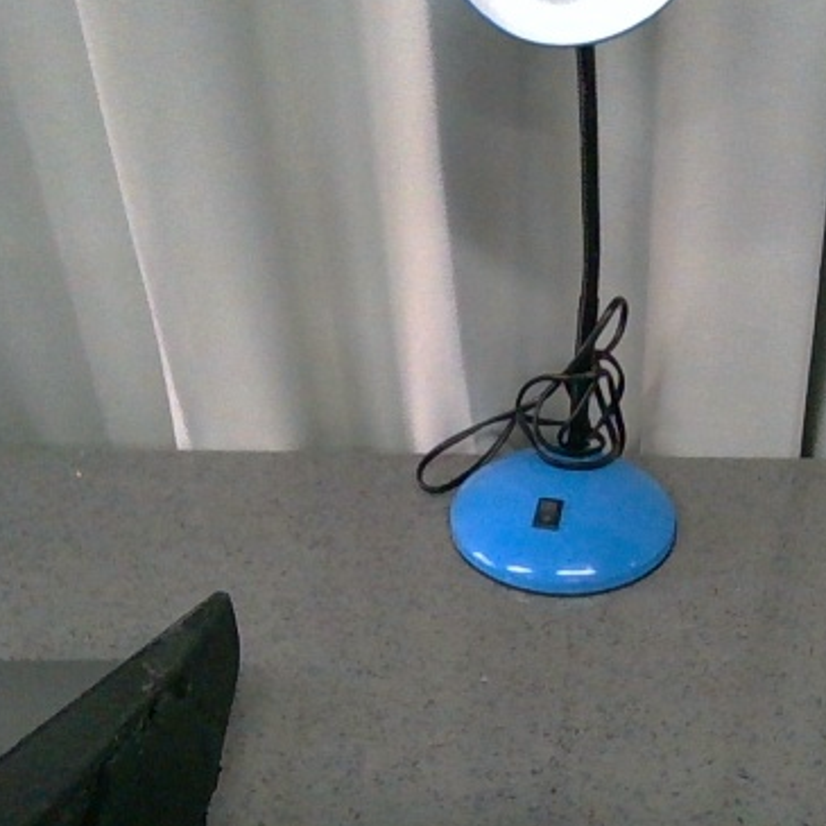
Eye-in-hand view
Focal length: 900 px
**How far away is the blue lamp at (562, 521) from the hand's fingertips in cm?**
42.4 cm

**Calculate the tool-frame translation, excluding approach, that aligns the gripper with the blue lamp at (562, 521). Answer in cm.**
right by 1.7 cm, then down by 24.4 cm

